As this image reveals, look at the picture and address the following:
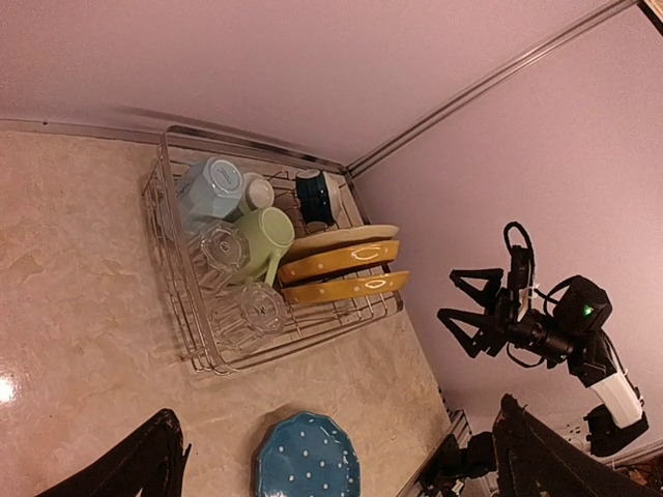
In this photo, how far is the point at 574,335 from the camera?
41.3 centimetres

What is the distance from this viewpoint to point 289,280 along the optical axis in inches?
20.23

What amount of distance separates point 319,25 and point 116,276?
17.28 inches

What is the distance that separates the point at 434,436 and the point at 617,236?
623mm

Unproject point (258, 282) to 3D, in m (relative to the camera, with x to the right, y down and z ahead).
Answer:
(-0.085, 0.038, 0.416)

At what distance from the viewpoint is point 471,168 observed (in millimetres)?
857

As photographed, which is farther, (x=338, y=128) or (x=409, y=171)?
(x=409, y=171)

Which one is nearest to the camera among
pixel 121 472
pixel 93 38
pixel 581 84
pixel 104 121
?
pixel 121 472

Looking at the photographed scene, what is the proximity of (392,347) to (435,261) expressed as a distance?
0.276 meters

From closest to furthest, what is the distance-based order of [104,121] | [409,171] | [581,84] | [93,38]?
[93,38]
[104,121]
[581,84]
[409,171]

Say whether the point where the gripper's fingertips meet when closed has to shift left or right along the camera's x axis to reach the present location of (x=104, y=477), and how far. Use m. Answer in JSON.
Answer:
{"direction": "left", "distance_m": 0.050}

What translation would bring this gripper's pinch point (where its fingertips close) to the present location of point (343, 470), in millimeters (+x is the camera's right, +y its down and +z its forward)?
(16, 294, 405)

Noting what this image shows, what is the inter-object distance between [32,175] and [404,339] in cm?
78.7

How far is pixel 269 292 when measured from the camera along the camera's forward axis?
16.56 inches

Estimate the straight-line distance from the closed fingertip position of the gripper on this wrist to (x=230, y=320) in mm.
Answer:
310

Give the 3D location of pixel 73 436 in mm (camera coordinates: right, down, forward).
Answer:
(-262, 189, 271)

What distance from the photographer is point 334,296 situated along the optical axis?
475mm

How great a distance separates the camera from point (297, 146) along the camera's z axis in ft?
2.650

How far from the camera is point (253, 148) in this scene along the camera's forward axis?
0.531 meters

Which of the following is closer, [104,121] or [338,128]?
[104,121]

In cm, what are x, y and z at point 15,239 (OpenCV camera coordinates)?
(-35.5, -1.1, 30.1)

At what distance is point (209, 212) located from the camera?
40.7 cm

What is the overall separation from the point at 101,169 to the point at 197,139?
0.474 feet

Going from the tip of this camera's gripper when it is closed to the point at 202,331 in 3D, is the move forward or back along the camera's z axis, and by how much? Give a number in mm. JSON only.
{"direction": "forward", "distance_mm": 272}

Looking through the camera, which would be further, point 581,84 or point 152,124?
point 581,84

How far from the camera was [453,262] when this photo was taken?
900 millimetres

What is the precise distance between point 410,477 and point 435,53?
0.841m
